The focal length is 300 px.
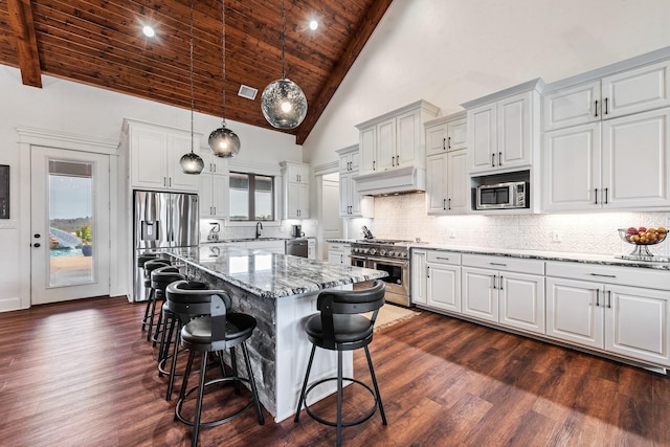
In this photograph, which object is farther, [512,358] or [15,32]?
[15,32]

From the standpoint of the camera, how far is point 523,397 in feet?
6.98

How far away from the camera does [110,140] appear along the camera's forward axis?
4969mm

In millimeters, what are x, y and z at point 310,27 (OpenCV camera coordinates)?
(-431, -3430, 5176)

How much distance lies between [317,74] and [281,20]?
1483mm

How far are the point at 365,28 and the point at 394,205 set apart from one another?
333 cm

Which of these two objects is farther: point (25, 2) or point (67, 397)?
point (25, 2)

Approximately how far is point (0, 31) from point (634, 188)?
25.1 ft

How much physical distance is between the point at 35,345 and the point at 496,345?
15.5 feet

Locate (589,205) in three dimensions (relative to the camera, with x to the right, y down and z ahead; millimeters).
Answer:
(2553, -178, 2959)

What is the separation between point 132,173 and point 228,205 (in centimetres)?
178

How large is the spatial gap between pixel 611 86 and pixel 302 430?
13.0ft

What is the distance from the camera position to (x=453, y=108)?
14.8 feet

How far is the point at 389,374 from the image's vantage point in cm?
246

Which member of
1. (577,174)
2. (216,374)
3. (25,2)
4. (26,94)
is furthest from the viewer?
(26,94)

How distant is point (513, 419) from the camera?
1.90 m

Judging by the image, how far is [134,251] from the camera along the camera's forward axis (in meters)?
4.56

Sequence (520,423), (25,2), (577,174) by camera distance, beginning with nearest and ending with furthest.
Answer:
(520,423)
(577,174)
(25,2)

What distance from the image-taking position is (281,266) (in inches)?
95.0

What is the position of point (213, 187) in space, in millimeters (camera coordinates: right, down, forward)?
(-2369, -691, 5738)

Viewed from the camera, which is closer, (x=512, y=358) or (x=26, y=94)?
(x=512, y=358)

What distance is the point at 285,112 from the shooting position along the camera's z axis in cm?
218

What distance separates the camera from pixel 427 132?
173 inches
